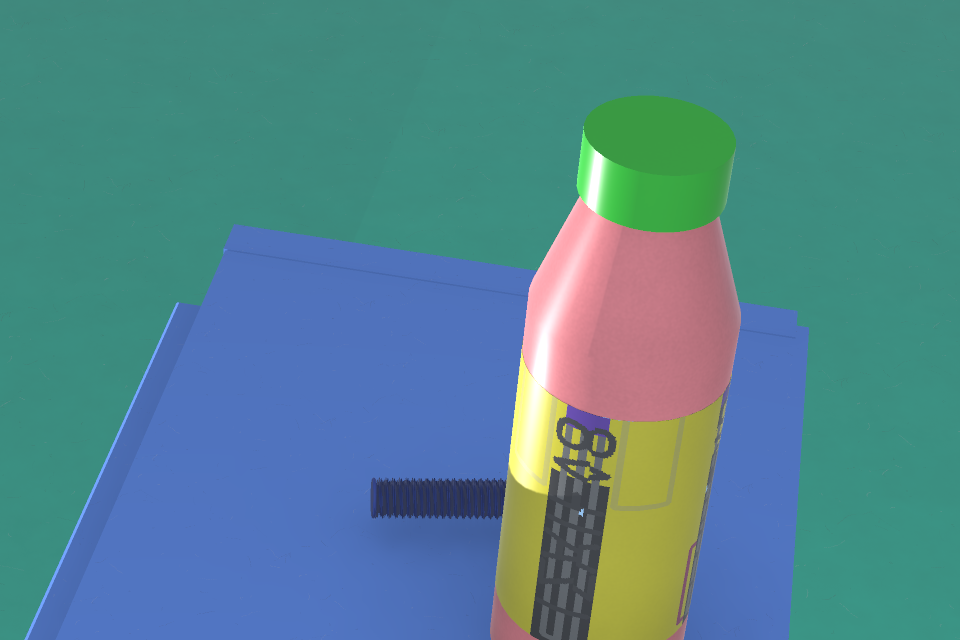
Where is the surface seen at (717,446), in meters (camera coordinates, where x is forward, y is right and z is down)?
(0.500, 0.050, 0.027)

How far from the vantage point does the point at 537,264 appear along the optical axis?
9.782 ft

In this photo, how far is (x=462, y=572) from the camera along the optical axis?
557 millimetres

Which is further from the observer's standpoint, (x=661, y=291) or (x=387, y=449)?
(x=387, y=449)

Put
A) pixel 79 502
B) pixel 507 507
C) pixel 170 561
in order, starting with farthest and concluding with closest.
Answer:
pixel 79 502, pixel 170 561, pixel 507 507

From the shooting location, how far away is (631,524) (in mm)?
494

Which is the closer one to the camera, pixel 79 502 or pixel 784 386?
pixel 784 386

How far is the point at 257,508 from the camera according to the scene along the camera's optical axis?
0.569 metres

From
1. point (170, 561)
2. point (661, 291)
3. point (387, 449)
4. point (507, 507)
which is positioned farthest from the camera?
point (387, 449)

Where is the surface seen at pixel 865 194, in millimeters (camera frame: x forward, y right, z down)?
(3181, 516, -168)

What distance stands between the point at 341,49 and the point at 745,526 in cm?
284.9

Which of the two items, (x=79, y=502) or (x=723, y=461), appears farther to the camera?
(x=79, y=502)

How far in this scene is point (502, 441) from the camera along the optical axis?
0.598m

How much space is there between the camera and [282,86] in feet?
10.779

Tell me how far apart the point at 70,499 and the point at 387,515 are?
80.02 inches

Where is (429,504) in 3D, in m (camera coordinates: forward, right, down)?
(0.559, -0.012, 0.043)

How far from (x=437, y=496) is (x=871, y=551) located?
208.2 cm

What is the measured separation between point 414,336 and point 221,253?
7.657ft

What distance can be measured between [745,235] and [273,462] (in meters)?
2.527

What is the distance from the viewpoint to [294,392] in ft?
1.992

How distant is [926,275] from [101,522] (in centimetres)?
254.2

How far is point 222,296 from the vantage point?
0.639m

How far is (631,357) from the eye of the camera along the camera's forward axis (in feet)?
1.542
